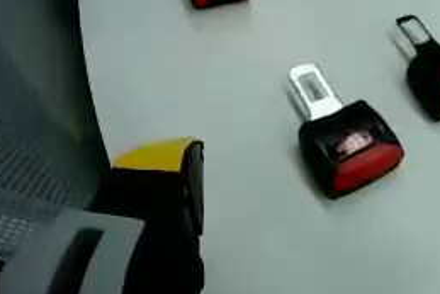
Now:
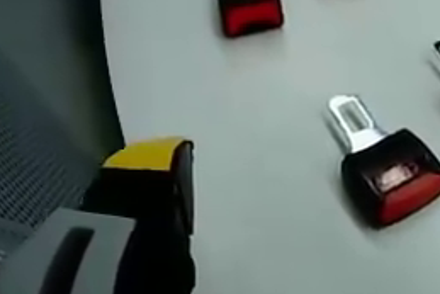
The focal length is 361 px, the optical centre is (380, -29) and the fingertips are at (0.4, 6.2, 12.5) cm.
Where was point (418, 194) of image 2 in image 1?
[373, 164]
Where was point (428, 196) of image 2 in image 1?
[383, 167]
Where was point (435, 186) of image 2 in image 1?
[390, 157]
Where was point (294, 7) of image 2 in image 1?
out of view
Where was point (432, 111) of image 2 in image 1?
[390, 84]
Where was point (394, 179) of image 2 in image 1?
[349, 148]
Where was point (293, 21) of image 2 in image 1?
out of view
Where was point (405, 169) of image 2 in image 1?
[359, 138]
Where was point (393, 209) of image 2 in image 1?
[347, 179]
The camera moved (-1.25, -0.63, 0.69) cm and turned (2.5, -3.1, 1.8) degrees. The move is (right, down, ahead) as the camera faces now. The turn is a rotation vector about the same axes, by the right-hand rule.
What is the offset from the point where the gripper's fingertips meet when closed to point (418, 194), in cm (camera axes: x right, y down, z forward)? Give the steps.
Match in image 1: (373, 164)
Lens distortion: too large to triangulate
Depth by eye ≈ 17.2 cm
Right of the camera ≈ 2.1 cm
Down from the camera ≈ 12.4 cm
Offset = (right, down, depth) − fingertips = (2.1, 12.4, 17.2) − (0.4, 6.2, 12.5) = (1.7, 6.2, 4.7) cm
Would the fingertips close on that exact spot? no
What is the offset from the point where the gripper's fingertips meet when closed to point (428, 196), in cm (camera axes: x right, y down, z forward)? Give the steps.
Match in image 1: (383, 167)
Lens distortion: too large to triangulate
Depth by eye ≈ 17.6 cm
Right of the camera ≈ 2.8 cm
Down from the camera ≈ 12.8 cm
Offset = (right, down, depth) − fingertips = (2.8, 12.8, 17.6) − (0.4, 6.2, 12.5) = (2.4, 6.6, 5.1) cm
Would the fingertips close on that exact spot? no
